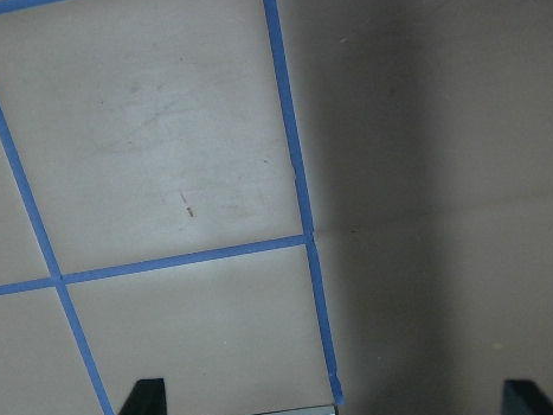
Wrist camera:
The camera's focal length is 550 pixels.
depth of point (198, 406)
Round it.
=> 58 cm.
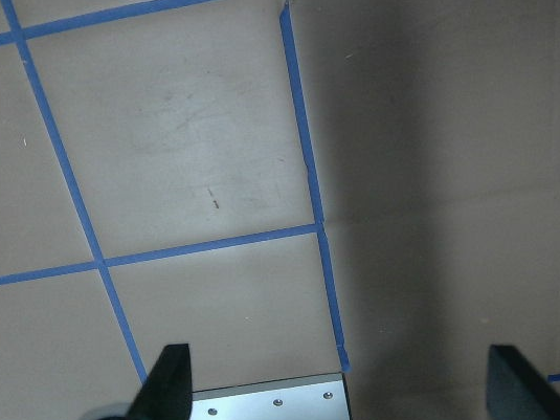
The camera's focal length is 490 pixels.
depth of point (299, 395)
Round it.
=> 58 cm.
